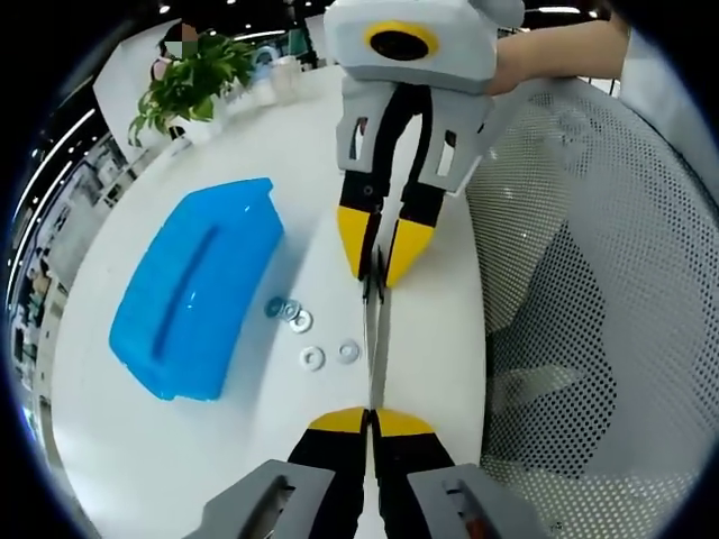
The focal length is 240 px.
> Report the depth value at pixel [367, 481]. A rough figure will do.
Its depth is about 10 centimeters.
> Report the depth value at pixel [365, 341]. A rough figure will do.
Its depth is about 14 centimeters.
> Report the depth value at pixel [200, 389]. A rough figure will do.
Its depth is about 11 centimeters.
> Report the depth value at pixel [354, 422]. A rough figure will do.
Its depth is about 9 centimeters.
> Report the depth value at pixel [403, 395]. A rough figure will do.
Its depth is about 13 centimeters.
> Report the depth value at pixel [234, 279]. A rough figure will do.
Its depth is about 14 centimeters.
